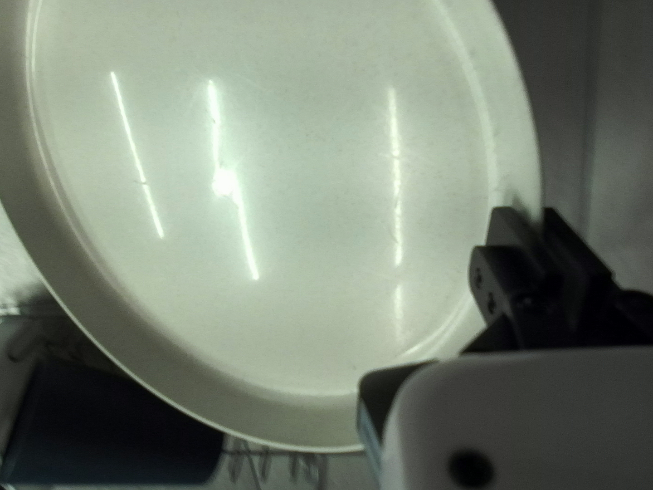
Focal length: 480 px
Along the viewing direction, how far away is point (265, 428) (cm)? About 23.3 centimeters
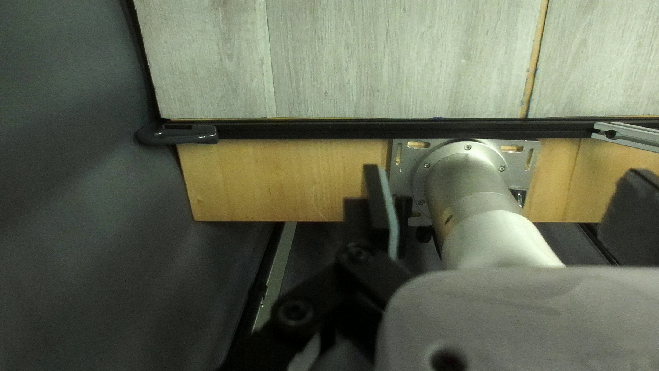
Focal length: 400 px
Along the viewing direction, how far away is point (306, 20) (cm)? About 44.8 centimeters
